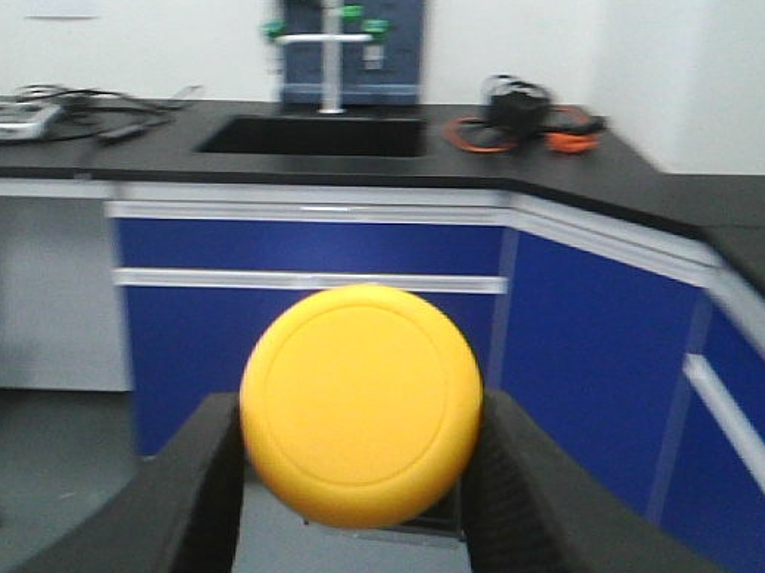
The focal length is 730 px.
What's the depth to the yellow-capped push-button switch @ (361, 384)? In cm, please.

About 11 centimeters from the camera.

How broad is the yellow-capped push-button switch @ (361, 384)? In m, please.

That'd be about 0.04 meters.

